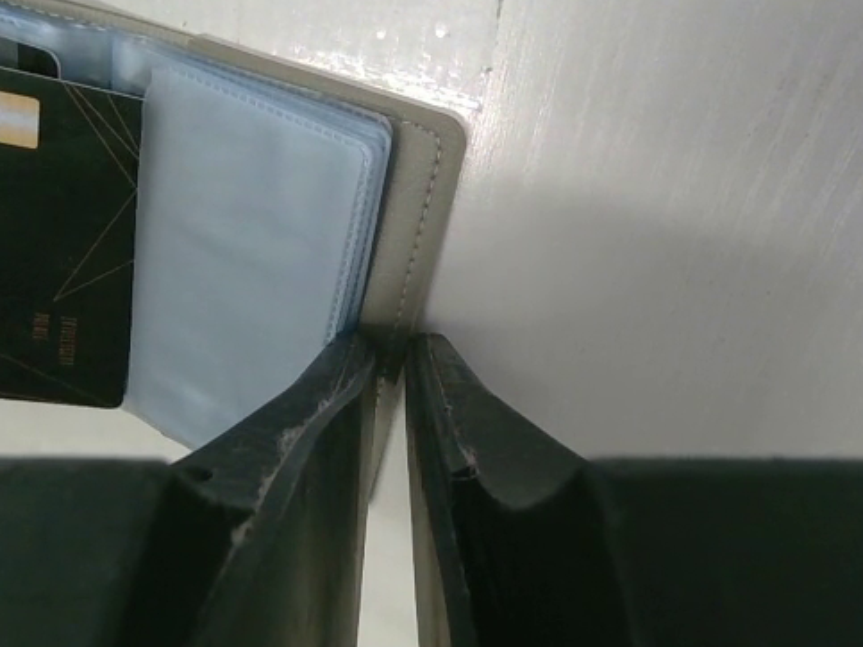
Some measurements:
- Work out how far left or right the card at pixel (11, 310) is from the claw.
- The TCP must translate sideways to align with the card at pixel (11, 310), by 8.5 cm to the left.
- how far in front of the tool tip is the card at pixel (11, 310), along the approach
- Projected onto the approach axis, the distance from the fingertips to the card at pixel (11, 310) comes to 1.0 cm.
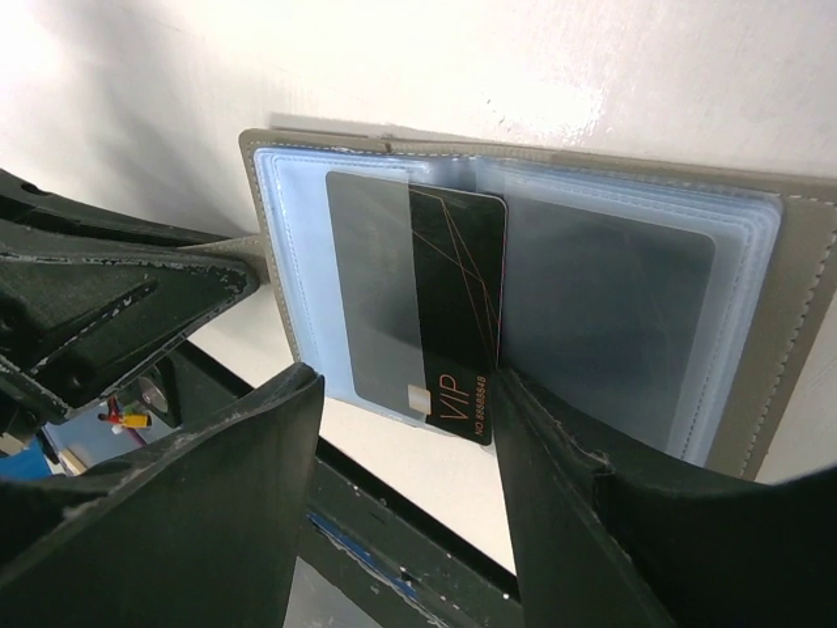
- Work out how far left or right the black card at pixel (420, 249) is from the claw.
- The TCP must translate sideways to align with the black card at pixel (420, 249), by 0.4 cm to the right.
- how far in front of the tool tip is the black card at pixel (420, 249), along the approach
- Projected onto the approach axis, the distance from the fingertips to the black card at pixel (420, 249) comes to 2.0 cm.
